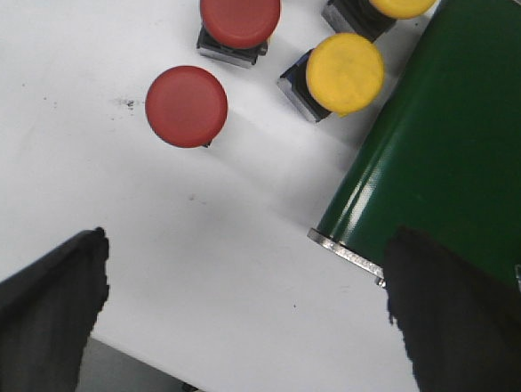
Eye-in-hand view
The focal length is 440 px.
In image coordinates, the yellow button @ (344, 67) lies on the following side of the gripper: right.
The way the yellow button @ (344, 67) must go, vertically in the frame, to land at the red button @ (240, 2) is up.
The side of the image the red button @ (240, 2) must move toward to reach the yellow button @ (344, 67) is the right.
